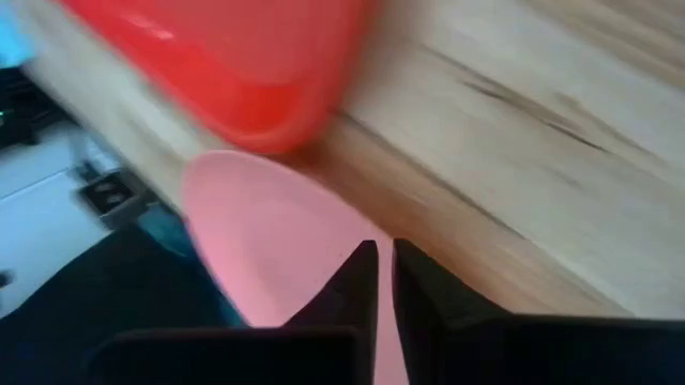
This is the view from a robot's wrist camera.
distance from camera to the point at (x=587, y=305) = 4.2 in
more distant of the point at (x=345, y=229) / the plate at (x=269, y=229) = The plate at (x=269, y=229)
distance the plate at (x=269, y=229) to the point at (x=597, y=341) = 7.1 in
spatial distance the point at (x=208, y=32) to the point at (x=587, y=305) = 6.9 in
